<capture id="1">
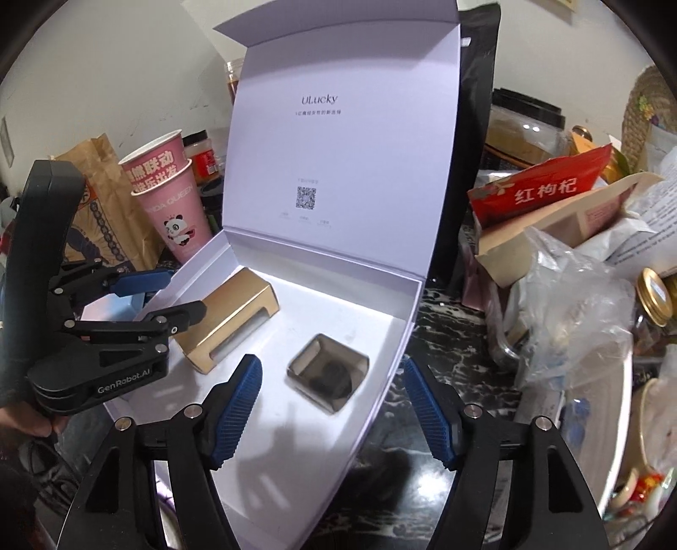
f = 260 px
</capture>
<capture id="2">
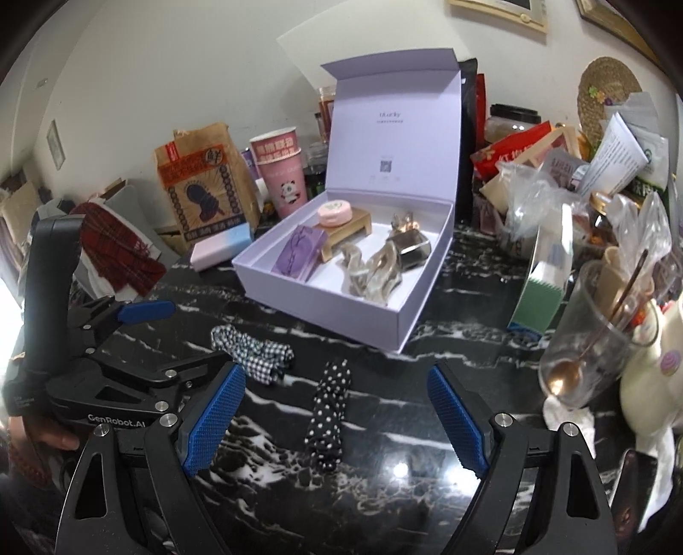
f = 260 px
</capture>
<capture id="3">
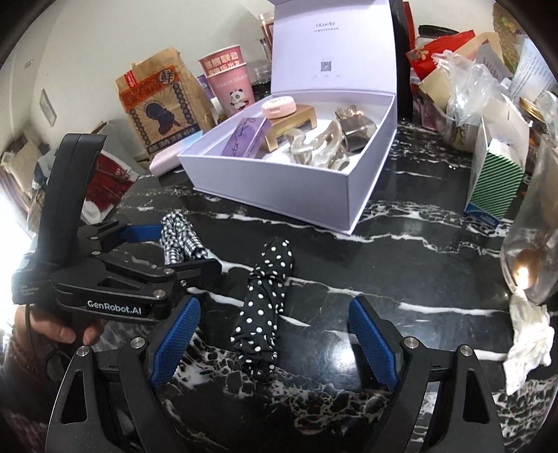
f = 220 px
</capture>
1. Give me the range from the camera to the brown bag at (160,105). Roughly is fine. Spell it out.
thirty-three centimetres
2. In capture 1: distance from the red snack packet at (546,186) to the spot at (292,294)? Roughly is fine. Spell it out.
twenty-six centimetres
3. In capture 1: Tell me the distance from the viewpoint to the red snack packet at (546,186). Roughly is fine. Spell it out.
fifteen centimetres
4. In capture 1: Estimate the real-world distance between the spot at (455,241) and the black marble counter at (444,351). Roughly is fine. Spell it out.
ten centimetres
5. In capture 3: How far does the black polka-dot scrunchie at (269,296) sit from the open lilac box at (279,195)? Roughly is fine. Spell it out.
nine centimetres
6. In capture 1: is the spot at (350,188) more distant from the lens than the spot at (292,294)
no
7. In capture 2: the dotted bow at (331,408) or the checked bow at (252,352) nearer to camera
the dotted bow
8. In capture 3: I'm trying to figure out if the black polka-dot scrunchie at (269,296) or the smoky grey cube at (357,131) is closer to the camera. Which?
the black polka-dot scrunchie
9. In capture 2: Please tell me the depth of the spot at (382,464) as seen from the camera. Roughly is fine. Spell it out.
seventeen centimetres
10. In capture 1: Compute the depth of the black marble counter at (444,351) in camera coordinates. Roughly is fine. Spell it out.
twenty-one centimetres
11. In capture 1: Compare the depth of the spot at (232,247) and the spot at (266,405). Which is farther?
the spot at (232,247)
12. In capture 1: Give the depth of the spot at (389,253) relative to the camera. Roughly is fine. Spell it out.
twenty centimetres
